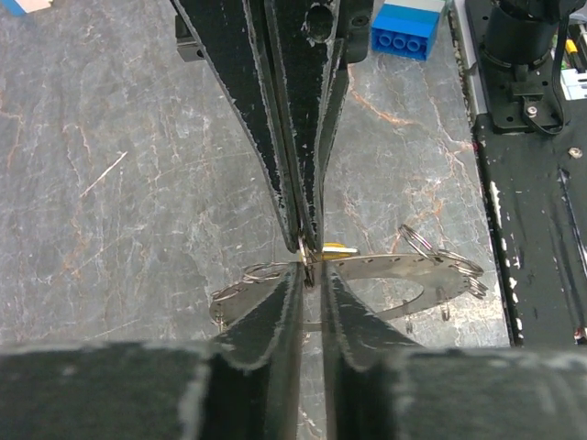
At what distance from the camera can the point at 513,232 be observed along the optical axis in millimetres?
327

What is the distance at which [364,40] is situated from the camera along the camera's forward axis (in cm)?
15.9

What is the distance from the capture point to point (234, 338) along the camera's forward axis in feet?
0.265

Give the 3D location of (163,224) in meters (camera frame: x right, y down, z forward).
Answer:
(-0.128, 0.004, 0.402)

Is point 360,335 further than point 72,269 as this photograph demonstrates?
No

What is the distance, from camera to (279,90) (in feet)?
0.383

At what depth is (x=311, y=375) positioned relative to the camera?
8.2cm

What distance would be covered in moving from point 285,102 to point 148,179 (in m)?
0.347

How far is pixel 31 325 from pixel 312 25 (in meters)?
0.403

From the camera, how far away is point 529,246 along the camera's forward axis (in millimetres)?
320

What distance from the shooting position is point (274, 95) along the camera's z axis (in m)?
0.118

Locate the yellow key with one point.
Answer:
(340,247)

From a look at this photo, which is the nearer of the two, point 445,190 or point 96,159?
point 445,190

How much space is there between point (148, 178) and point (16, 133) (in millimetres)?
206

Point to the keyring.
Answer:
[398,268]

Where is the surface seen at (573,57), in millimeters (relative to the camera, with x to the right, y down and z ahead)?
(290, -169, 392)

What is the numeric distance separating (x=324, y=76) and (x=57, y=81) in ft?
1.770

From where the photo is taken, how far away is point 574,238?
0.315 metres
